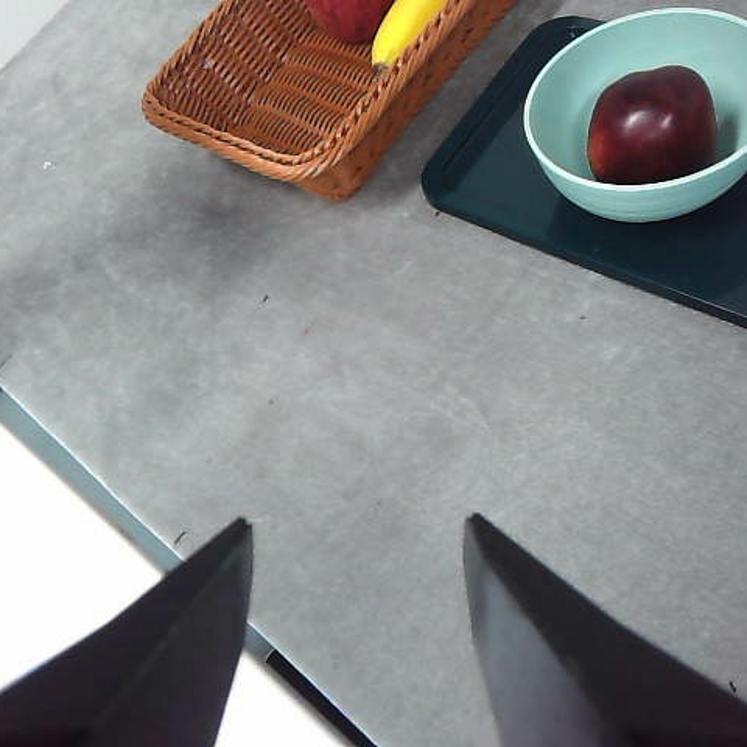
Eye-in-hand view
Q: With respect to the gripper, is the bowl at <576, 80> located on the left or on the right?
A: right
Q: How far is the bowl at <576, 80> in front of your fingers, counting only the direction they point? Use centimeters. Leave out the unit.
A: 31.7
